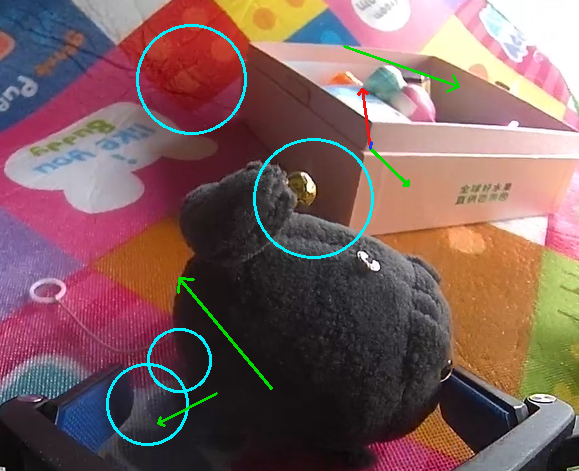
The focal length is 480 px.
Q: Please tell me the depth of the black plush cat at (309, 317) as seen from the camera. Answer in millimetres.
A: 120 millimeters
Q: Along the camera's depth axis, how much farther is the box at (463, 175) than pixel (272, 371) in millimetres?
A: 150 millimeters
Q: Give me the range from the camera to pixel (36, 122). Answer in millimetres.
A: 355 millimeters
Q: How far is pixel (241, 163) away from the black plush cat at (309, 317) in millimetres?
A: 228 millimeters
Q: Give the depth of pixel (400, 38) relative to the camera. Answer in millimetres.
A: 495 millimeters
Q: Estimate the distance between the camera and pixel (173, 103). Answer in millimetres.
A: 403 millimeters
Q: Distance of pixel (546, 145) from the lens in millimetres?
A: 292 millimeters
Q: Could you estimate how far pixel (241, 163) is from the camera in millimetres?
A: 333 millimeters
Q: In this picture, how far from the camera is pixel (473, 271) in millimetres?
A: 256 millimeters
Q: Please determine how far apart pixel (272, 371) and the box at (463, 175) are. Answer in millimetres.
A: 198 millimeters
